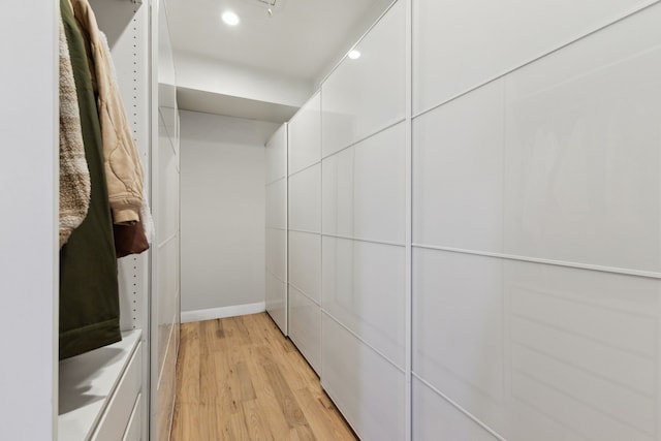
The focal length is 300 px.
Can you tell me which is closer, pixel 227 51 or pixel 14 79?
pixel 14 79

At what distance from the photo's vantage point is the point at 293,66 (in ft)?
9.85

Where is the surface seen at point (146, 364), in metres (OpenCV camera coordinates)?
(-0.64, 0.50, 1.03)

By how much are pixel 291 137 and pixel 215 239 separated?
5.33 ft

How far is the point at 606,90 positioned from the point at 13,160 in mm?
1055

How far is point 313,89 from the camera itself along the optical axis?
329 cm

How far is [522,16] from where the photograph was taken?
812 mm

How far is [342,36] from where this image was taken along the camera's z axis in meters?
2.52

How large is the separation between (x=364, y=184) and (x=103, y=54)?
1151mm

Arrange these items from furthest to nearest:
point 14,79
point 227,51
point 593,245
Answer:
point 227,51 → point 593,245 → point 14,79

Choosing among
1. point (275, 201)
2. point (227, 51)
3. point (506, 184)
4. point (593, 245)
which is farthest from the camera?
point (275, 201)

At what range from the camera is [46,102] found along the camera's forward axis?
15.1 inches

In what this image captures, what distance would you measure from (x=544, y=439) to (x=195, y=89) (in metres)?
3.26

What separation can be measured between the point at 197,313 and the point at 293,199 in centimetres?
187

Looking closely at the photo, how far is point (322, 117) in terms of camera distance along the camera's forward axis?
2.09m

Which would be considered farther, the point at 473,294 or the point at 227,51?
the point at 227,51

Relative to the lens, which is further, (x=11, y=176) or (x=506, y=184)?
(x=506, y=184)

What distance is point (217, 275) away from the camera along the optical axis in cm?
354

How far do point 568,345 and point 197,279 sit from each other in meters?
3.48

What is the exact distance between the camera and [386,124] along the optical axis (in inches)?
54.5

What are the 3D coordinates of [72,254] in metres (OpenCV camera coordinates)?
(-0.49, 0.06, 0.57)

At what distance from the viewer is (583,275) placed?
27.0 inches

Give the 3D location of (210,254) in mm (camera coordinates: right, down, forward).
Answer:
(-1426, 404, 3516)
